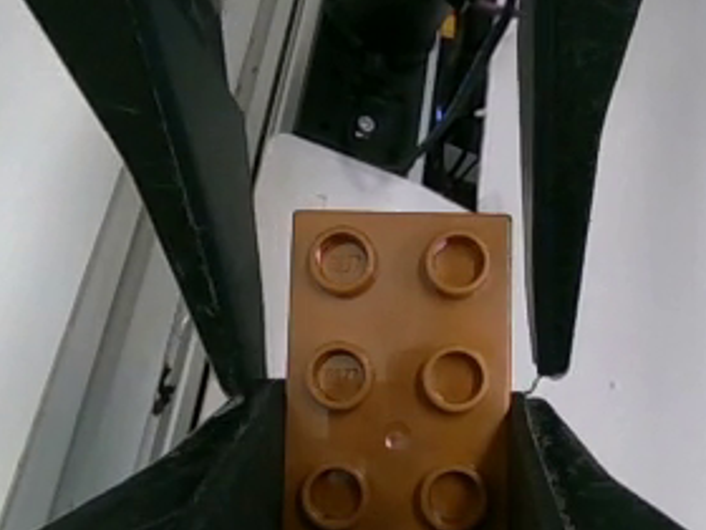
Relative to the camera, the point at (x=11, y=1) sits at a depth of 52 cm.
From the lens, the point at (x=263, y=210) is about 51 cm away.
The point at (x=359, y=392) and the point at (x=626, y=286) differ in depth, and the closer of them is the point at (x=359, y=392).
